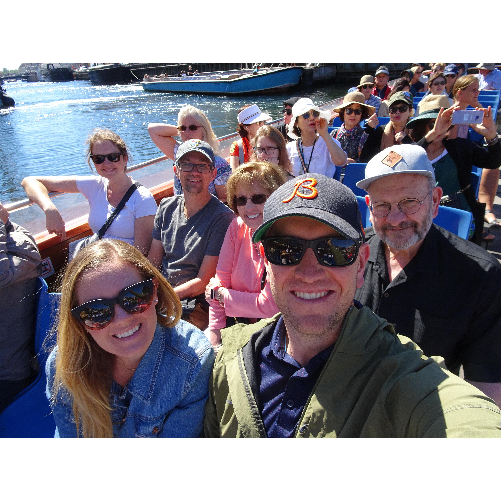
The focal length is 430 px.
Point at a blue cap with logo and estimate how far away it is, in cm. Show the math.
Location: (314, 205)
Opposite edges: (266, 202), (357, 208)
Size in pixels = √((357 - 266)² + (208 - 202)²) = 91 px
Physical size ≈ 18.8 cm
Depth = focal length · physical size / size in pixels = 430 · 18.8 / 91 = 88.8 cm
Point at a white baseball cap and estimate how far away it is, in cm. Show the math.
Location: (398, 163)
Opposite edges: (347, 168), (427, 157)
Size in pixels = √((427 - 347)² + (168 - 157)²) = 81 px
Physical size ≈ 22.0 cm
Depth = focal length · physical size / size in pixels = 430 · 22.0 / 81 = 116.8 cm
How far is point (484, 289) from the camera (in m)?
1.035
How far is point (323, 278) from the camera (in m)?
0.868
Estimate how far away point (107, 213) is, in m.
1.735
